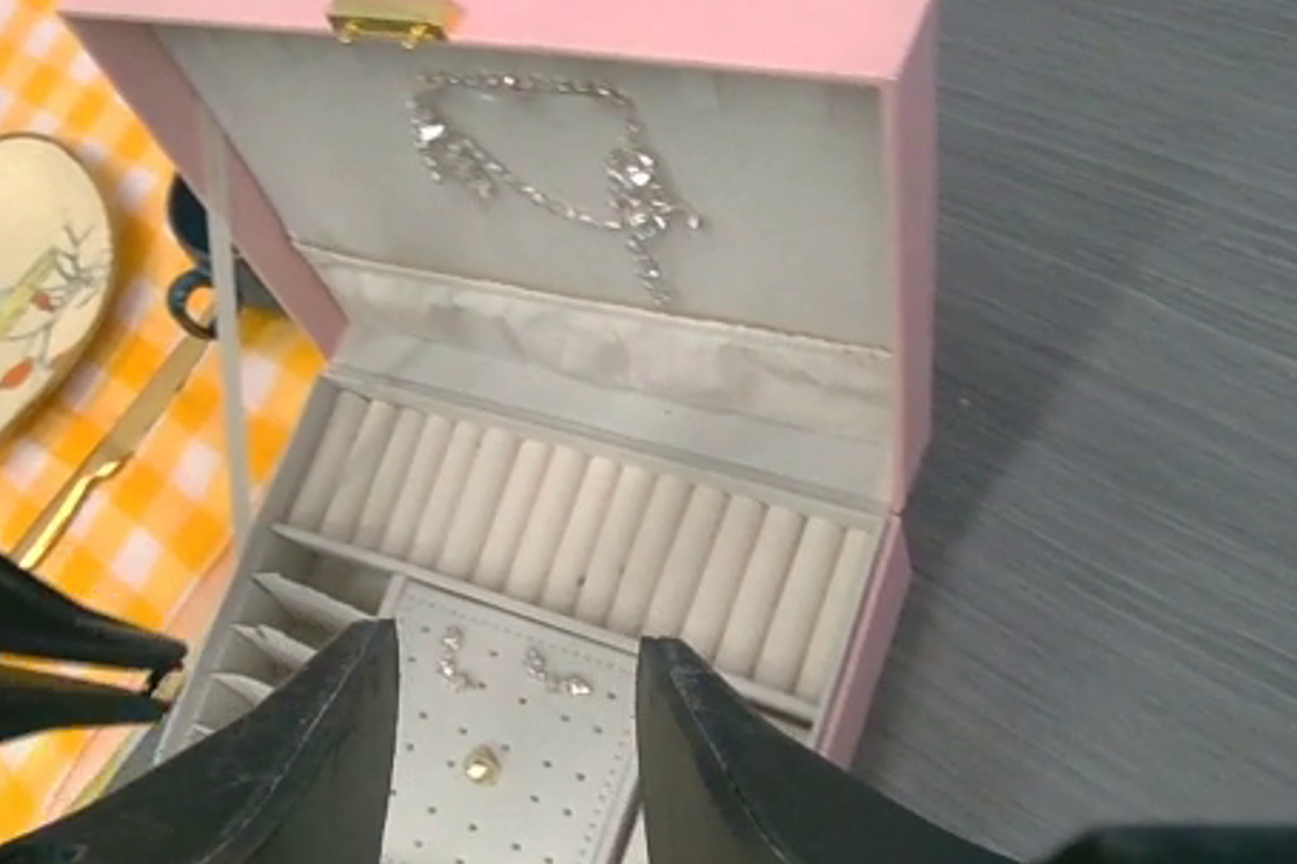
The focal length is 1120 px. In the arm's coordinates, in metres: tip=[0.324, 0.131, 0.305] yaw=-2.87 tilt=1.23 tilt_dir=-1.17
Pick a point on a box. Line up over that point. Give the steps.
Box: pixel (588, 212)
Spot straight below the gripper: (791, 820)
Error right in the image ≈ -0.022 m
Error up in the image ≈ 0.151 m
Image right, in the arm's axes = (cos(yaw), sin(yaw)) = (cos(-2.87), sin(-2.87)) = (-0.963, -0.268)
Image up, in the arm's axes = (-sin(yaw), cos(yaw)) = (0.268, -0.963)
Move = error right * image right + error up * image up = -0.022 * (-0.963, -0.268) + 0.151 * (0.268, -0.963) = (0.062, -0.140) m
Target = tip + move = (0.324, 0.131) + (0.062, -0.140) = (0.386, -0.009) m
Length of the move = sqrt(0.062^2 + (-0.140)^2) = 0.153 m
Lined up before the move (within 0.02 m)? 0.153 >= 0.02, so no
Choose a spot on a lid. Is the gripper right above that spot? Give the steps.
Lid: pixel (671, 161)
Spot straight below the gripper: (791, 820)
Error right in the image ≈ 0.006 m (measured parallel to the ground, though from here the point appears left of the landing spot)
Error up in the image ≈ 0.142 m
Image right, in the arm's axes = (cos(yaw), sin(yaw)) = (cos(-2.87), sin(-2.87)) = (-0.963, -0.268)
Image up, in the arm's axes = (-sin(yaw), cos(yaw)) = (0.268, -0.963)
Move = error right * image right + error up * image up = 0.006 * (-0.963, -0.268) + 0.142 * (0.268, -0.963) = (0.032, -0.138) m
Target = tip + move = (0.324, 0.131) + (0.032, -0.138) = (0.356, -0.007) m
Length of the move = sqrt(0.032^2 + (-0.138)^2) = 0.142 m
Lined up (within 0.02 m)? 0.142 >= 0.02, so no
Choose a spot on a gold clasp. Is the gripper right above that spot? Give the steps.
Gold clasp: pixel (409, 24)
Spot straight below the gripper: (791, 820)
Error right in the image ≈ -0.039 m
Error up in the image ≈ 0.151 m
Image right, in the arm's axes = (cos(yaw), sin(yaw)) = (cos(-2.87), sin(-2.87)) = (-0.963, -0.268)
Image up, in the arm's axes = (-sin(yaw), cos(yaw)) = (0.268, -0.963)
Move = error right * image right + error up * image up = -0.039 * (-0.963, -0.268) + 0.151 * (0.268, -0.963) = (0.078, -0.135) m
Target = tip + move = (0.324, 0.131) + (0.078, -0.135) = (0.402, -0.004) m
Length of the move = sqrt(0.078^2 + (-0.135)^2) = 0.156 m
Lined up (within 0.02 m)? 0.156 >= 0.02, so no
